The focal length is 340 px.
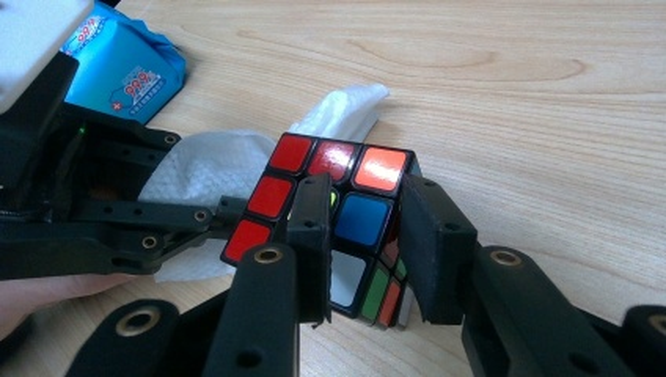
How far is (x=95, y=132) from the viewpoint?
0.145 meters

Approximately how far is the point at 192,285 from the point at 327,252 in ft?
0.471

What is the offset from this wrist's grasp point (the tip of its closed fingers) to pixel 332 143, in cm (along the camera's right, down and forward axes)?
(-0.9, -2.4, 0.4)

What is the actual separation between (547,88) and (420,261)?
0.439 ft

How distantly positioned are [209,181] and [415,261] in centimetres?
10.0

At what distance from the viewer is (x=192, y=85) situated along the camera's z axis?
283mm

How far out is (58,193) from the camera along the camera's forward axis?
0.384 feet

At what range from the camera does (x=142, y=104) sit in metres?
0.267

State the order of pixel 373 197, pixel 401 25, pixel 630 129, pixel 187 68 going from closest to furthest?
pixel 373 197, pixel 630 129, pixel 401 25, pixel 187 68

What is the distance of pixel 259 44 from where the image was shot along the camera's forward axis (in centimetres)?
27.4

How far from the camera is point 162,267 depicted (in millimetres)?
168

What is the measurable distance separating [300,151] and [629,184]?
12.9 cm

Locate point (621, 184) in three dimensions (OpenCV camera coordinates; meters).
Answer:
(0.115, -0.002, 0.134)

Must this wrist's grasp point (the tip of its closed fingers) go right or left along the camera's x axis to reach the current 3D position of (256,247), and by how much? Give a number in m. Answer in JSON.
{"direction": "left", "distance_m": 0.025}

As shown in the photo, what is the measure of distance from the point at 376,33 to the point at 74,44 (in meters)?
0.218

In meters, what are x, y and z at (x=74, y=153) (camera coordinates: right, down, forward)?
(-0.097, -0.014, 0.127)

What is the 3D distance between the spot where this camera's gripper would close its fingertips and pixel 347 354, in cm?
6.9

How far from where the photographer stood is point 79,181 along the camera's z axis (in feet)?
0.440

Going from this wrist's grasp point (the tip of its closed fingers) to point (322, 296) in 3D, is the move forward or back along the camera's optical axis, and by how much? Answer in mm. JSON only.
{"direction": "back", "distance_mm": 37}

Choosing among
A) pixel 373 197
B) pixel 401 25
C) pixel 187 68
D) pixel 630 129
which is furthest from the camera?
pixel 187 68

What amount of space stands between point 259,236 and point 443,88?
0.449 ft

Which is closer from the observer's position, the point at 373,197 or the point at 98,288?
the point at 373,197

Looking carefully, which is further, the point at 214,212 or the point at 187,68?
the point at 187,68

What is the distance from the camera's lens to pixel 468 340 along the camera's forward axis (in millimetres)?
69

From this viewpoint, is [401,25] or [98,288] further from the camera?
[401,25]

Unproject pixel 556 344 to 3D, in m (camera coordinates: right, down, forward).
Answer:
(0.033, 0.022, 0.049)

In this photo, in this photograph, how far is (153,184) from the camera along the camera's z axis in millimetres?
141
